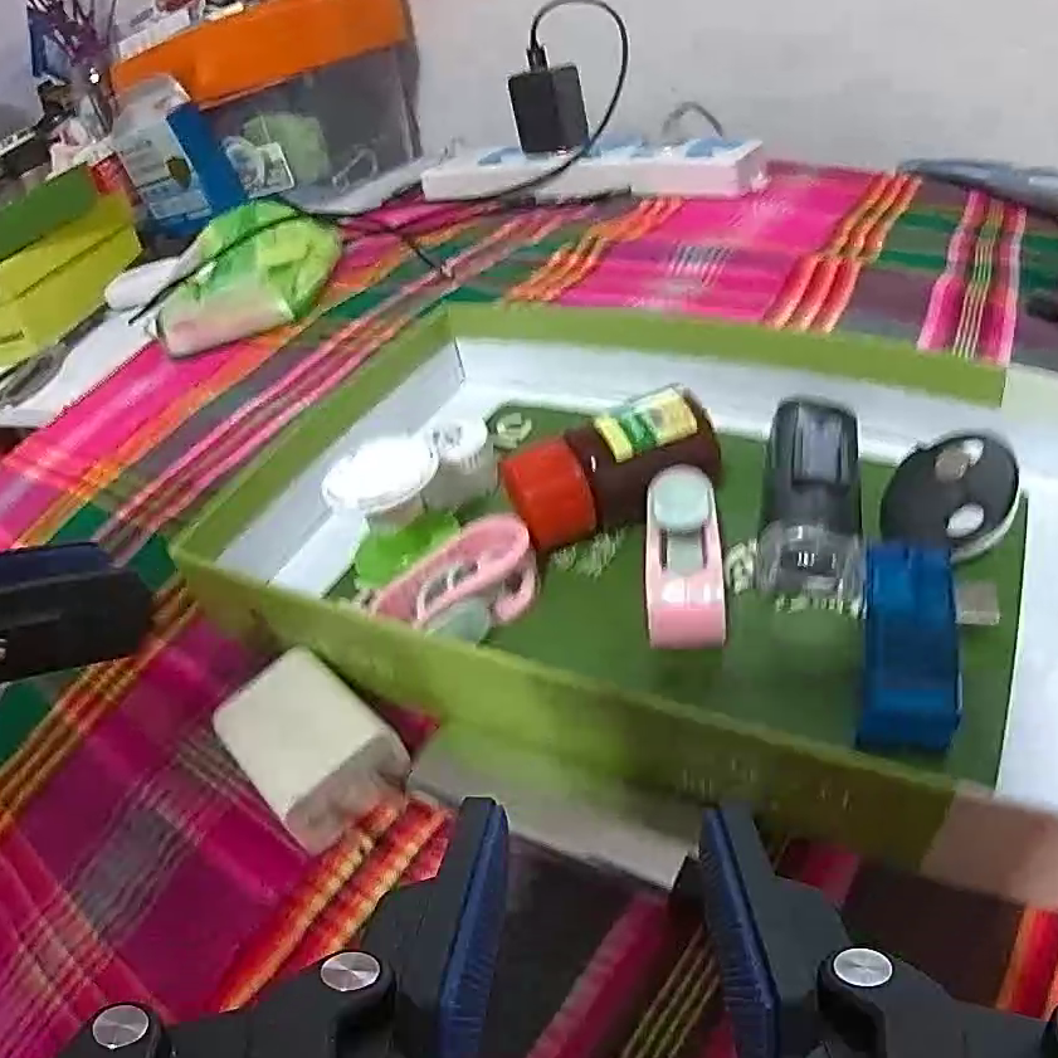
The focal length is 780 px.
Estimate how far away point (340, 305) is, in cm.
39.5
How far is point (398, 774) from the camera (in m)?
0.17
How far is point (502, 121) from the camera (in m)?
0.65
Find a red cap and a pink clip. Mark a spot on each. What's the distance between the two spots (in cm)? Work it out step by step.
Red cap: pixel (549, 490), depth ≈ 19.8 cm
Pink clip: pixel (486, 559), depth ≈ 19.5 cm
Gap across the image ≈ 2.4 cm
Depth gap = 19.8 - 19.5 = 0.3 cm
Distance = sqrt(gap across the image^2 + depth gap^2) = sqrt(2.4^2 + 0.3^2) = 2.4 cm
